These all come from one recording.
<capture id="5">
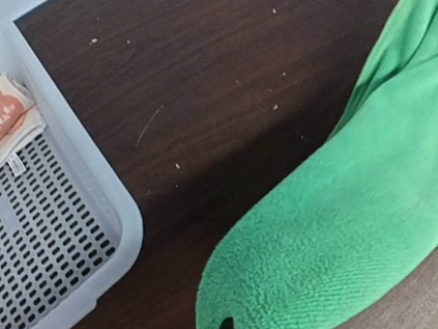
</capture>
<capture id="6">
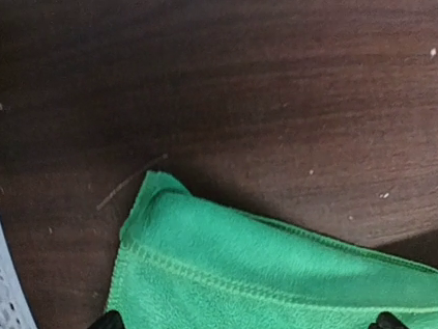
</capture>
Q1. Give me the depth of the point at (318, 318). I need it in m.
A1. Roughly 0.184 m from the viewpoint.

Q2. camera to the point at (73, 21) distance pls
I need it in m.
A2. 0.208 m, roughly.

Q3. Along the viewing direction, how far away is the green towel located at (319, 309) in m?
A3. Around 0.182 m.

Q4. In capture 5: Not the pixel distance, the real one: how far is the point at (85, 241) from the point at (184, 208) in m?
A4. roughly 0.105 m

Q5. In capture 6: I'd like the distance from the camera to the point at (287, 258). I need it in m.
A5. Looks like 0.189 m.

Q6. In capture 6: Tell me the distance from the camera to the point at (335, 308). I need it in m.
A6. Approximately 0.181 m.

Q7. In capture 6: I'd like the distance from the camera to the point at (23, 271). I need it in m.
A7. Maybe 0.205 m.

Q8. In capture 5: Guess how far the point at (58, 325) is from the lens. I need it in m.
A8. 0.197 m or so.

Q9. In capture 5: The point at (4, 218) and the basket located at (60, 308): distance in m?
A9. I get 0.198 m.

